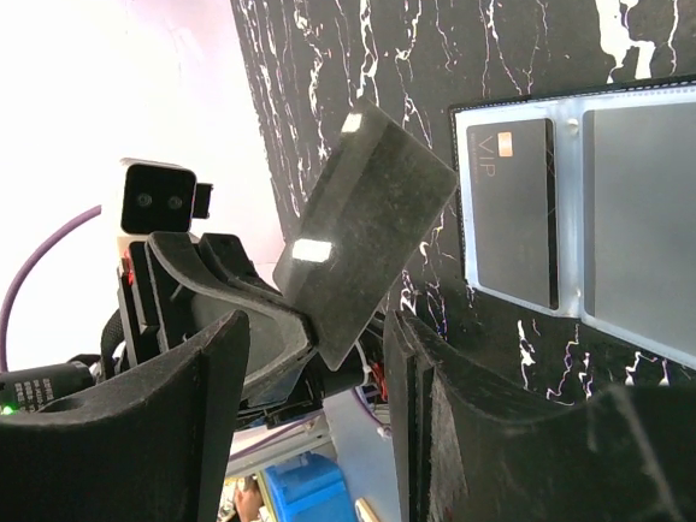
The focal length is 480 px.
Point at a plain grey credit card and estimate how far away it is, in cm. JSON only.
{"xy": [511, 153], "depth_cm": 21.4}
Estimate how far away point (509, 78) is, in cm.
22.0
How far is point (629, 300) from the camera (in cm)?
18.2
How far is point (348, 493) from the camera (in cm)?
78.5
